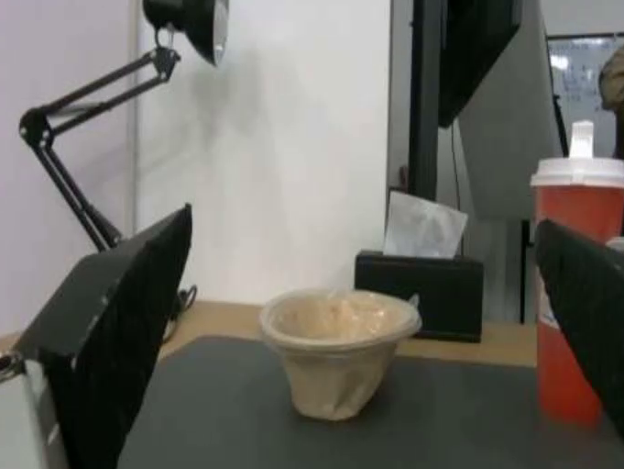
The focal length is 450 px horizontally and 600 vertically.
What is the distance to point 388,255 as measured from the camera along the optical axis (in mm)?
732

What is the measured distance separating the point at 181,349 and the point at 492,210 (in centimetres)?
181.6

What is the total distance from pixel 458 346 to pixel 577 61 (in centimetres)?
248.6

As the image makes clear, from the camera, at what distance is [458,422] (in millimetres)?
404

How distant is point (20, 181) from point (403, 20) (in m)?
2.17

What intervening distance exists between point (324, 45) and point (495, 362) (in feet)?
1.81

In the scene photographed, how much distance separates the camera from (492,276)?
2769 millimetres

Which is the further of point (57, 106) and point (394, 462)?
point (57, 106)

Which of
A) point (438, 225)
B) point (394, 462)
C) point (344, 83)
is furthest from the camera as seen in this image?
point (344, 83)

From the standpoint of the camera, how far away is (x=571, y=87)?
256.0 cm

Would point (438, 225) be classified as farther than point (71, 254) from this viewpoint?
No

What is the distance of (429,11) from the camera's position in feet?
3.15

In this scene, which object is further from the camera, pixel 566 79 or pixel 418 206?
pixel 566 79

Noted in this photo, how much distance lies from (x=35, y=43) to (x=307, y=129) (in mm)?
621

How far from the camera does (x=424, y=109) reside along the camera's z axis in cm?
96.9

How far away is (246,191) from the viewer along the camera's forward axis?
0.92 meters

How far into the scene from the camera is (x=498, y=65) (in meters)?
1.73

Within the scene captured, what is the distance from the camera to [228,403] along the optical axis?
0.43 m

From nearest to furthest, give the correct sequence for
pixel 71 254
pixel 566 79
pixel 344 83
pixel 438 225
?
pixel 438 225
pixel 344 83
pixel 71 254
pixel 566 79

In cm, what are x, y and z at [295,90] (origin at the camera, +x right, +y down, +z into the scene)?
(-3.2, -21.8, 89.8)

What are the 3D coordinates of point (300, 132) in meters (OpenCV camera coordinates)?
(-0.023, -0.154, 0.897)

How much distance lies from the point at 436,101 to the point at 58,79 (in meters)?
0.82

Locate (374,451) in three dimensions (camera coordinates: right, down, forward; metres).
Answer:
(0.051, 0.131, 0.357)
